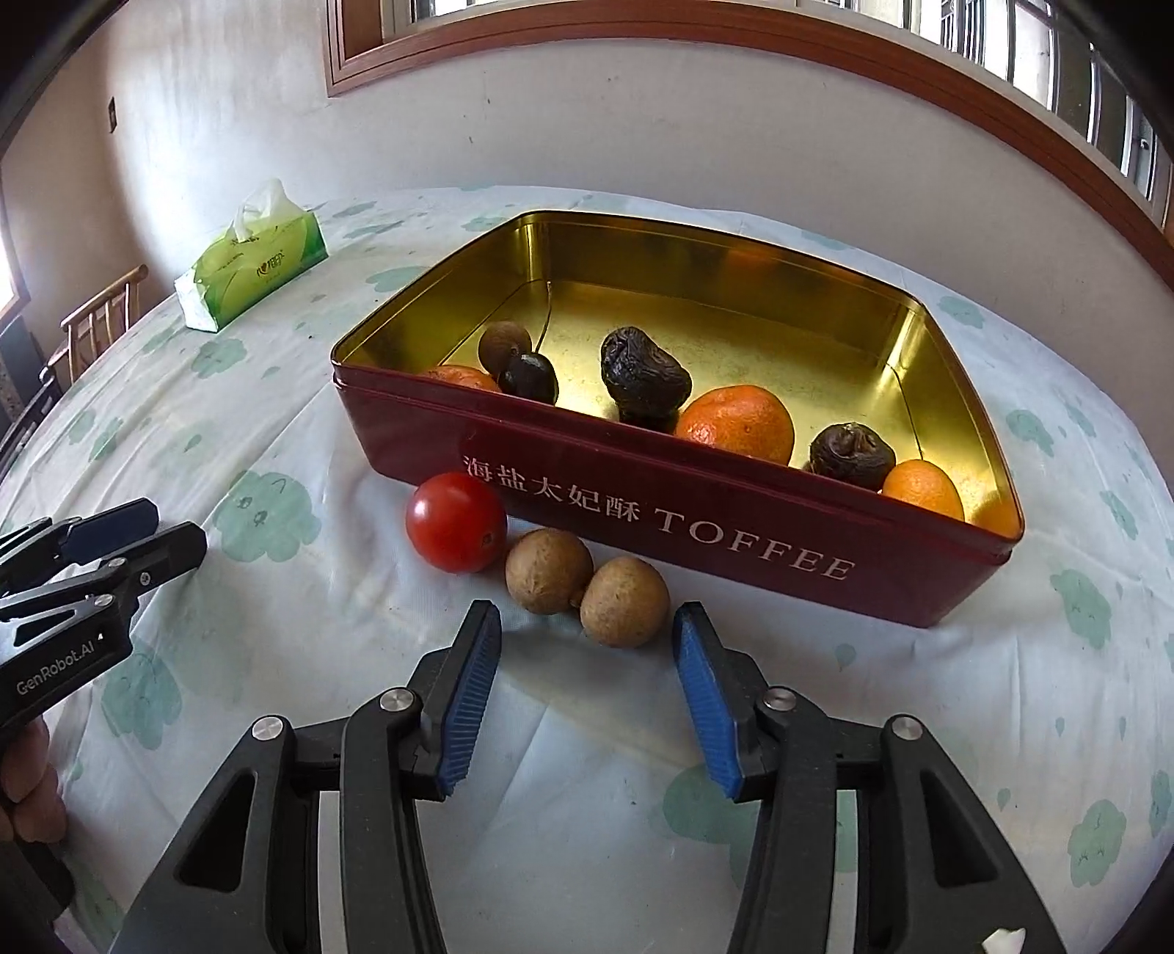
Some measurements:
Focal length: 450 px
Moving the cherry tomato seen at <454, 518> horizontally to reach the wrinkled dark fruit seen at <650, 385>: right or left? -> Right
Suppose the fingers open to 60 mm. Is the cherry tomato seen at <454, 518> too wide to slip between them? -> No
